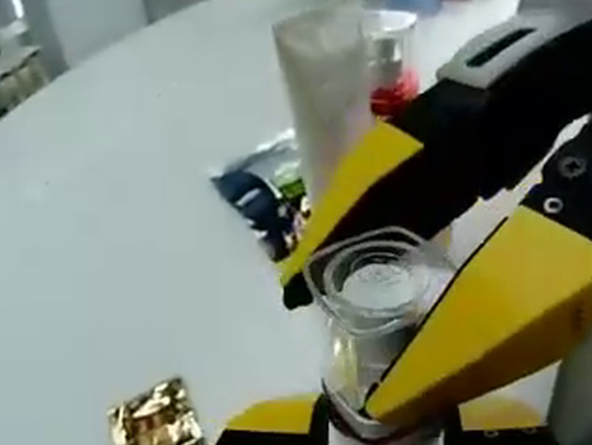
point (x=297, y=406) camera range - 100 millimetres
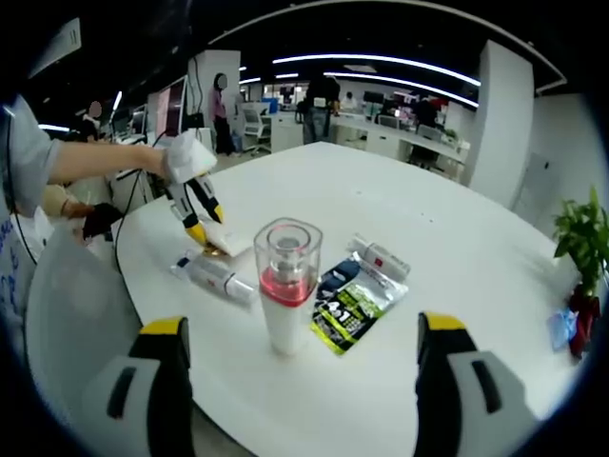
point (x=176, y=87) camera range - 455 millimetres
